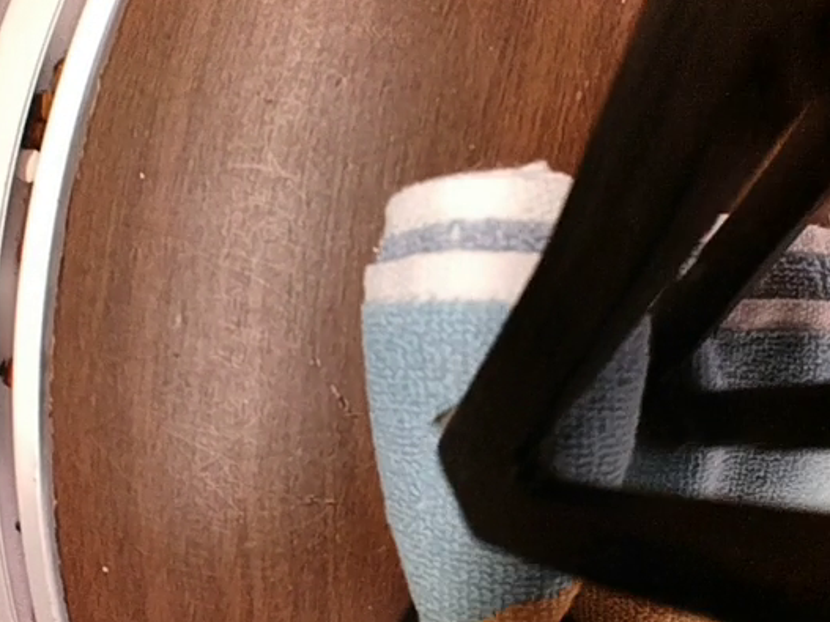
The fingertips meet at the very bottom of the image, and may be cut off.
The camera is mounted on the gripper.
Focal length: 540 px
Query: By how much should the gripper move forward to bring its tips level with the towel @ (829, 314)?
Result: Roughly 1.1 in.
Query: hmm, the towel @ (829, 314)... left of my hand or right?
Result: Right.
